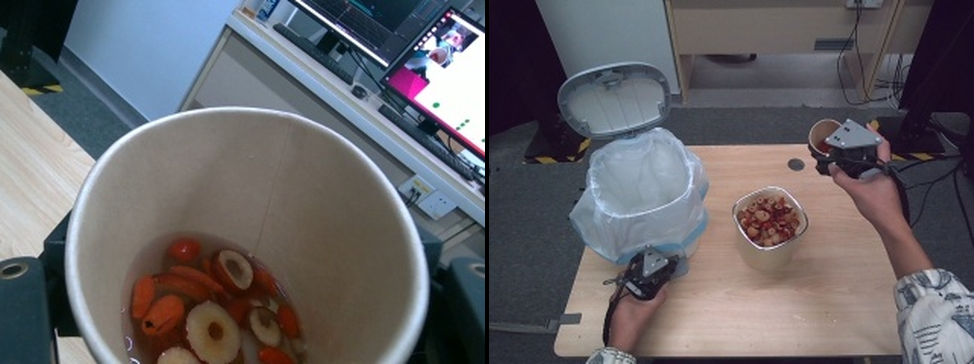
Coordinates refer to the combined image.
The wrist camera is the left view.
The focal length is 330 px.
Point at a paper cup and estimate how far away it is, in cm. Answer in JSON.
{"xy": [249, 228], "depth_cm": 12.7}
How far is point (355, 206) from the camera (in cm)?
8.5
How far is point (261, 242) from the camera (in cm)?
12.7
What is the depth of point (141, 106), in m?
1.688
